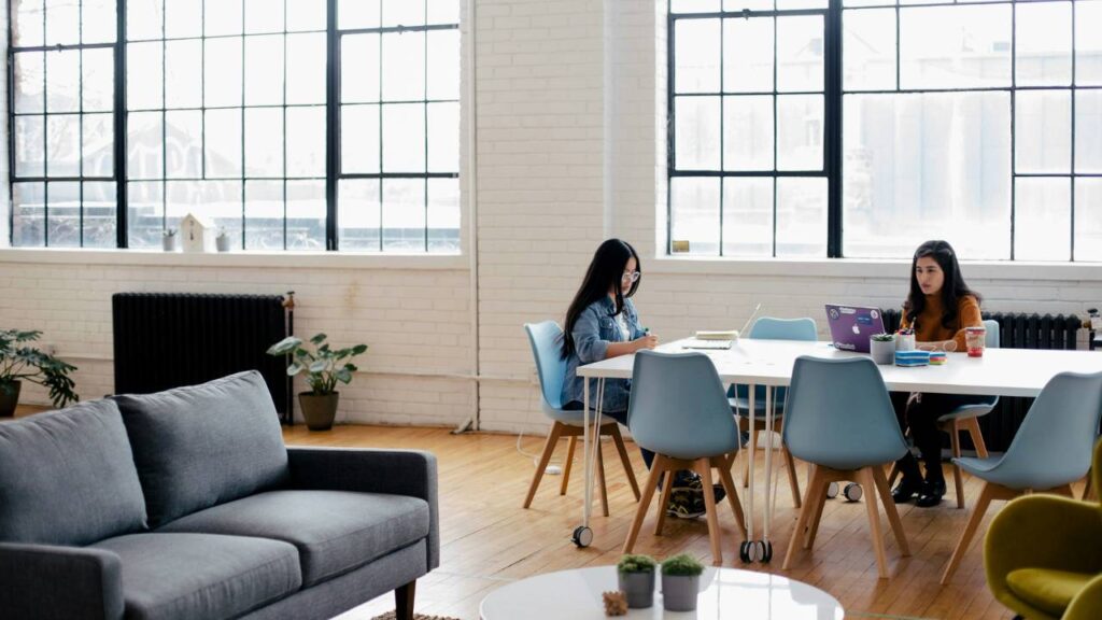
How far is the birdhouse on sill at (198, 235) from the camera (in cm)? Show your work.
Edge pixels: (192, 212), (192, 253)
True size ≈ 27.9 cm
Apparent size = 253 - 212 = 41 px
Focal length ≈ 1330 px
Distance from the camera = focal length · true size / apparent size = 1330 · 27.9 / 41 = 905.0 cm
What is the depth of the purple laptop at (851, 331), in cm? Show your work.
Edge pixels: (829, 329), (885, 330)
True size ≈ 24.9 cm
Apparent size = √((885 - 829)² + (330 - 329)²) = 56 px
Distance from the camera = focal length · true size / apparent size = 1330 · 24.9 / 56 = 591.4 cm
